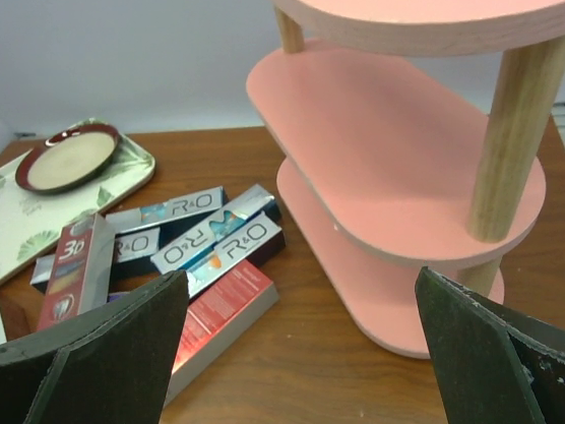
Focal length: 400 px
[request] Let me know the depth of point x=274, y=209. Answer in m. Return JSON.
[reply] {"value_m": 0.585}
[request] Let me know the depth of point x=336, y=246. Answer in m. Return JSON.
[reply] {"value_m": 0.509}
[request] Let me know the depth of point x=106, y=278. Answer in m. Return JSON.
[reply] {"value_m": 0.519}
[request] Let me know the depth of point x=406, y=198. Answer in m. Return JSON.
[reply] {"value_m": 0.318}
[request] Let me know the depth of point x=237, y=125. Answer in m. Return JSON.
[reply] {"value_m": 0.818}
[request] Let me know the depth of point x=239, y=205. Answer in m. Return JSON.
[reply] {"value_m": 0.581}
